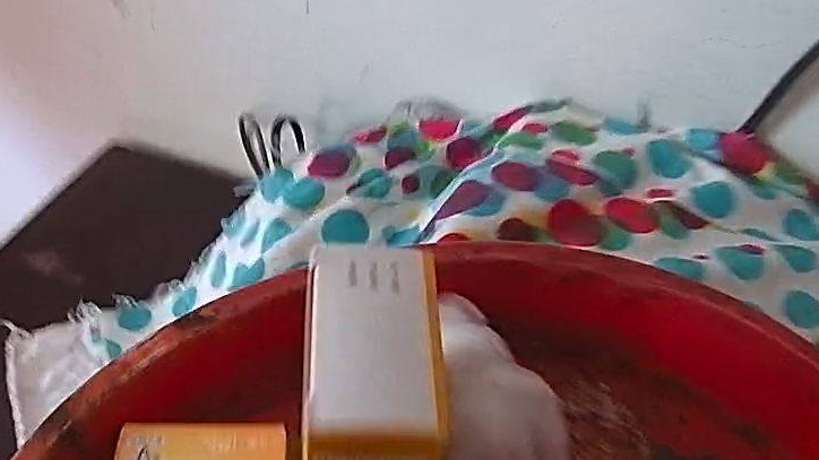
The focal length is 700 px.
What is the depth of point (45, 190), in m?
0.754
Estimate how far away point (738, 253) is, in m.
0.289
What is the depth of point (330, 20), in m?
0.413
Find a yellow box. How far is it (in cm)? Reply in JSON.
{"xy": [372, 422], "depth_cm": 14.0}
